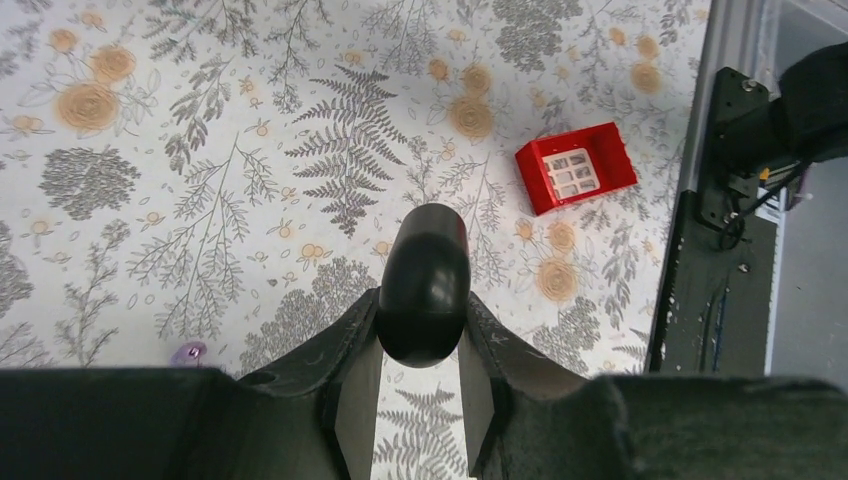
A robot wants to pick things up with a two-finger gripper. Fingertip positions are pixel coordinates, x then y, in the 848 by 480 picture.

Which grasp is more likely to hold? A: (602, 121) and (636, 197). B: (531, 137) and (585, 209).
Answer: B

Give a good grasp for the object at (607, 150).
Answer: [[555, 131], [586, 213]]

